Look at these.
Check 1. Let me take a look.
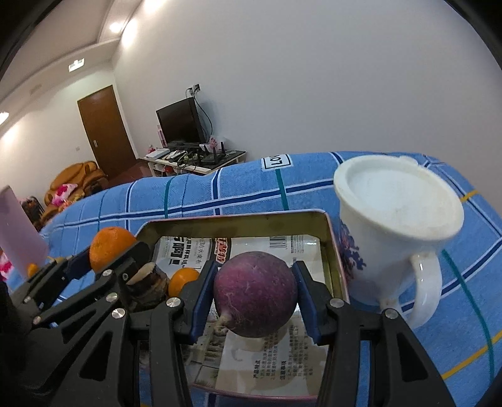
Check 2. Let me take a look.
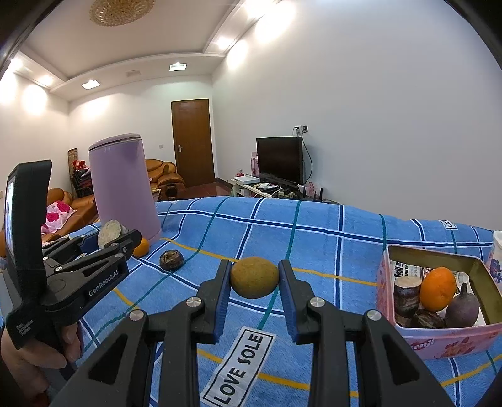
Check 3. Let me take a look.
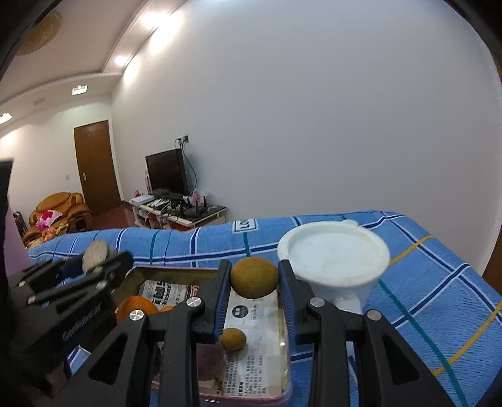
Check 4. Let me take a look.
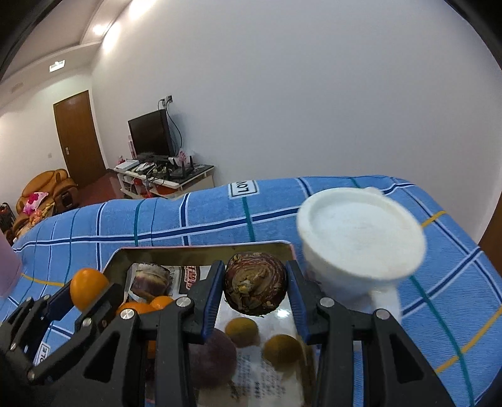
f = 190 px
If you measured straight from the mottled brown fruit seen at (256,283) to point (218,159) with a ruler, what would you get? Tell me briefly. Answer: Best guess: 1.443 m.
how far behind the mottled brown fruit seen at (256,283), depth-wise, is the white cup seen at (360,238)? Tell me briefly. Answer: That's about 0.021 m.
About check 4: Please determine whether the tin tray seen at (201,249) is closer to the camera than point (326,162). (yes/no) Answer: yes
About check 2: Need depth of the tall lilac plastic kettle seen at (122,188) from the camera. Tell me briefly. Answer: Depth: 0.291 m.
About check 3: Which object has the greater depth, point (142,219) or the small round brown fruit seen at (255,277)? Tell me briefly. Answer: Looks like point (142,219).
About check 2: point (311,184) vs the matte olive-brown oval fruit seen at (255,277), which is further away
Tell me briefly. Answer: Point (311,184) is farther.
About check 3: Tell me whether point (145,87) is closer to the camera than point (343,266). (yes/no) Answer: no
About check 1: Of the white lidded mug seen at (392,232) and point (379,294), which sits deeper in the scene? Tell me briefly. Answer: The more distant is point (379,294).
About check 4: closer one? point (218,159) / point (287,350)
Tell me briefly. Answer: Point (287,350) sits closer.
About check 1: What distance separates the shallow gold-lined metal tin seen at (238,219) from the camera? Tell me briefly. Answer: 0.192 m or so.
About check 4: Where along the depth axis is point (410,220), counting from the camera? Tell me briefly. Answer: Its depth is about 0.117 m.
